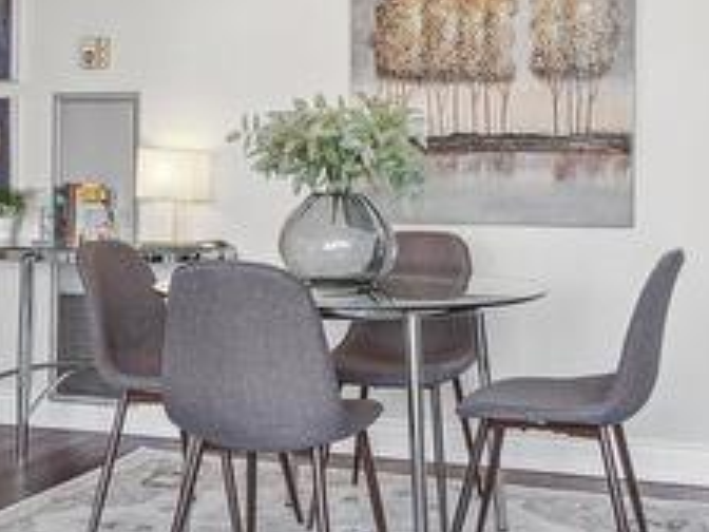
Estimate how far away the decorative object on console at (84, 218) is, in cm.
447.7
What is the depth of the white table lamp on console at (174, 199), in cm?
427.3
